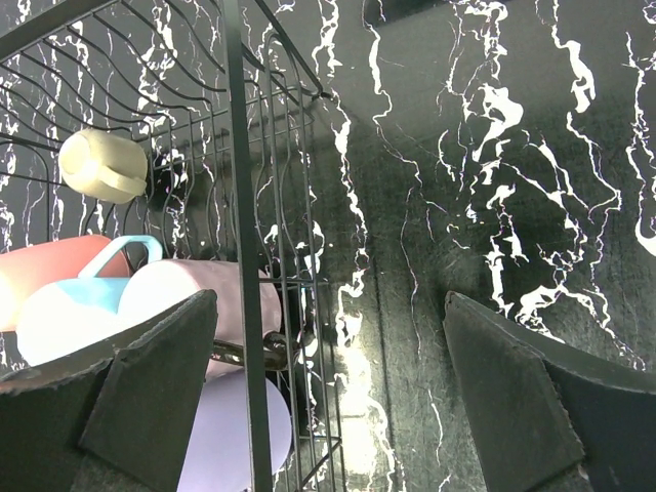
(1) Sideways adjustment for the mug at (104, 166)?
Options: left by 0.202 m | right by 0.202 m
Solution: left by 0.202 m
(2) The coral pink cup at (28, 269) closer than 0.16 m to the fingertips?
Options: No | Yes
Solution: No
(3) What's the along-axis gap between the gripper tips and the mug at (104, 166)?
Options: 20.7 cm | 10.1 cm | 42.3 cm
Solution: 20.7 cm
